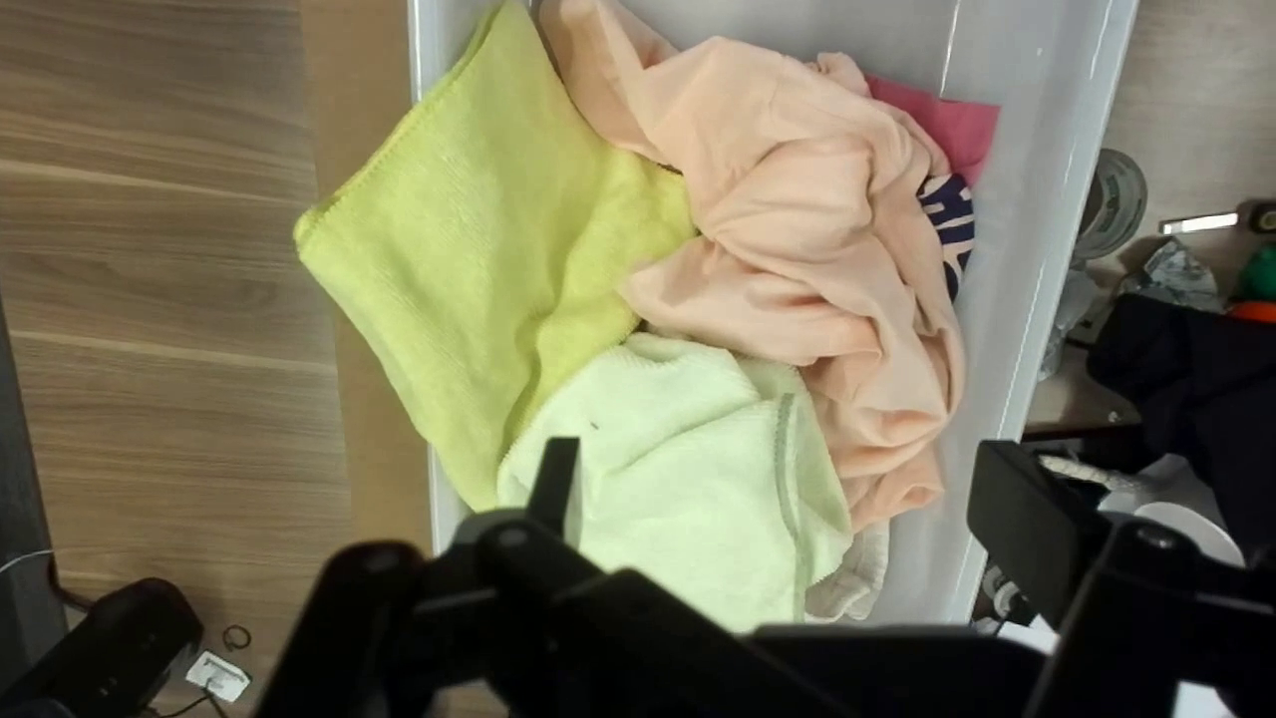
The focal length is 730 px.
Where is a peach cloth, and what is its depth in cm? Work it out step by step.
Pixel: (808, 287)
Endpoints: (660, 328), (885, 103)
Span in the image = √((885 - 660)² + (328 - 103)²) = 318 px
Physical span ≈ 13.4 cm
Depth = focal length × physical span / span in the image = 730 × 13.4 / 318 = 30.8 cm
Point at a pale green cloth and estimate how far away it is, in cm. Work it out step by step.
Pixel: (711, 490)
Endpoints: (550, 397), (851, 541)
Span in the image = √((851 - 550)² + (541 - 397)²) = 334 px
Physical span ≈ 15.5 cm
Depth = focal length × physical span / span in the image = 730 × 15.5 / 334 = 33.9 cm
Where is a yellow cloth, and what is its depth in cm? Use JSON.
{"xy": [472, 247], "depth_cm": 29.2}
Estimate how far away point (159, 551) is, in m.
0.795
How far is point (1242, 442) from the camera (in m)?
0.589
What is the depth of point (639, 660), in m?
0.083
